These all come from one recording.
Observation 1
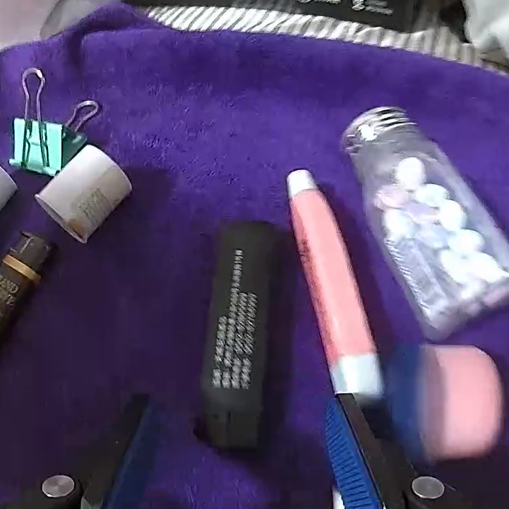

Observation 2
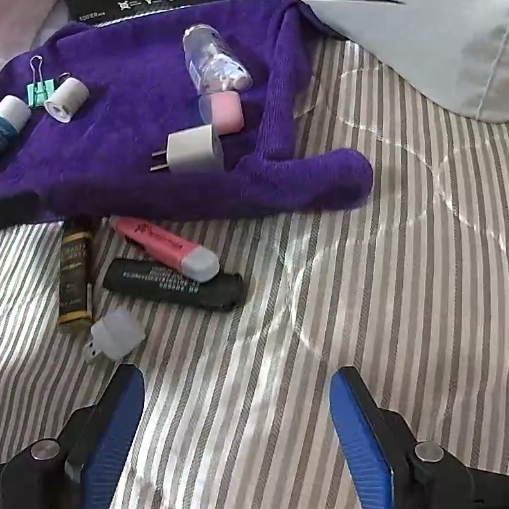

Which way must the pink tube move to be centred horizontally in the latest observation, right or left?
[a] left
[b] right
[b]
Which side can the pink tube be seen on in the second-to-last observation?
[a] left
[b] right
[b]
